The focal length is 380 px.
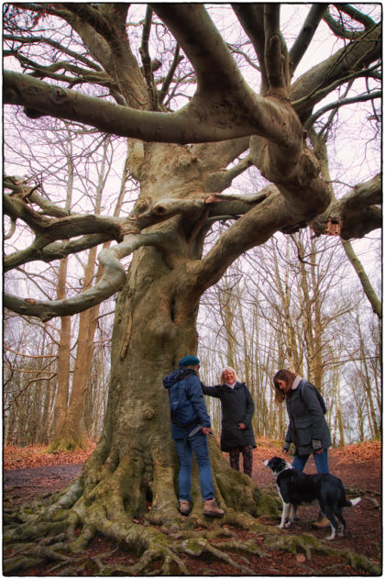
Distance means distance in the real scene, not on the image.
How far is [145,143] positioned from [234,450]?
16.7 feet

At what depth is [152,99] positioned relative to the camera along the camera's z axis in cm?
475

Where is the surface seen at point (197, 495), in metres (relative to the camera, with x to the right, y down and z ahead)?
(0.05, 2.22, 4.12)

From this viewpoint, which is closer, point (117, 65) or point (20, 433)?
point (117, 65)

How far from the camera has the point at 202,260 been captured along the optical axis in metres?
4.89

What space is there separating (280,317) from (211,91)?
12.1 metres

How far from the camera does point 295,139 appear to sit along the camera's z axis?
3.22m

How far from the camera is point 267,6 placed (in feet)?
8.32

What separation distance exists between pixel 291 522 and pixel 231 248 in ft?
9.96

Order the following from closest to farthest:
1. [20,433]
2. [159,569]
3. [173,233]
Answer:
[159,569], [173,233], [20,433]

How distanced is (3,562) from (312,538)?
8.62 ft

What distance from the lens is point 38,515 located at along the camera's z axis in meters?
4.04

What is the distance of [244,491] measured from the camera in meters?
4.44

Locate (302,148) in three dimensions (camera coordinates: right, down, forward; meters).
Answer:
(1.02, -1.30, 3.52)

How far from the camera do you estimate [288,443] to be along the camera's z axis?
14.5 feet

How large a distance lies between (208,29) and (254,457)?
35.6ft

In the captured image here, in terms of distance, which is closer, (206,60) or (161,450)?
(206,60)

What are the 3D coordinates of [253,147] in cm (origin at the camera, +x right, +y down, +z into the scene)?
(65, -152, 411)

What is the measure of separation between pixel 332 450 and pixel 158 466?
9191 millimetres

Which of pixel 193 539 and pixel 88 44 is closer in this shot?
pixel 193 539

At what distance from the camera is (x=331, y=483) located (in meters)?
3.66

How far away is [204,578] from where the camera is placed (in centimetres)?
283

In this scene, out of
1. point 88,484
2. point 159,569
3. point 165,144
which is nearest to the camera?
point 159,569
